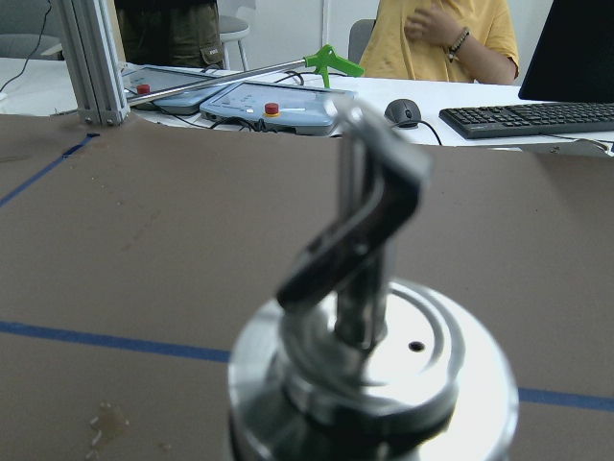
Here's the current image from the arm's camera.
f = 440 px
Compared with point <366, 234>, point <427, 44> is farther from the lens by 1249 mm.
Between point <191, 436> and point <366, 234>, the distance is 192 mm.
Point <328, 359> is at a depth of 160 mm.
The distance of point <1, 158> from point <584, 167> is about 747 mm.
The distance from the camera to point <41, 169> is 541 mm.
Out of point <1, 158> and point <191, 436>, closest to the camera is point <191, 436>.
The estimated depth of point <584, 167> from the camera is 572 mm.
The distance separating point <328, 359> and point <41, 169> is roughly 520 mm.
